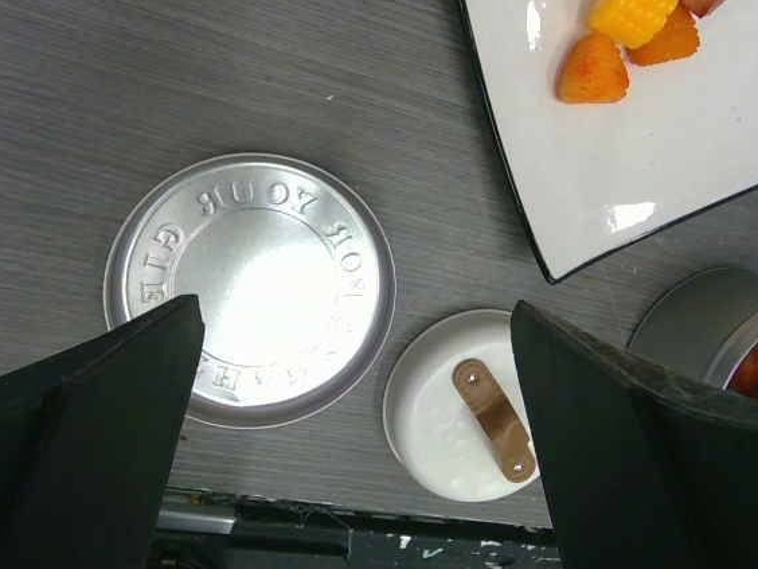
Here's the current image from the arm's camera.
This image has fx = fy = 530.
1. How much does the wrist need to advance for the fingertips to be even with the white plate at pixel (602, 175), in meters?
0.125 meters more.
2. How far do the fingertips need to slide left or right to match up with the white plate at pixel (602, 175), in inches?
Should be 5.1 inches right.
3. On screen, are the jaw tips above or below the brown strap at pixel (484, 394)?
In the frame, the jaw tips are above the brown strap at pixel (484, 394).
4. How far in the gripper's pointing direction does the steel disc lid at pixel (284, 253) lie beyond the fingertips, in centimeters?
About 8.4 centimeters.
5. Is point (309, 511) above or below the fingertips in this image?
In the image, point (309, 511) is below the fingertips.
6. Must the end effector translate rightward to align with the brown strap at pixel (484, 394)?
yep
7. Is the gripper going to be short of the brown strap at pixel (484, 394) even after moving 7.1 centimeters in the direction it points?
nope
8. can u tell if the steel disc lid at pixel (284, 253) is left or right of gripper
Left, judging by the image.
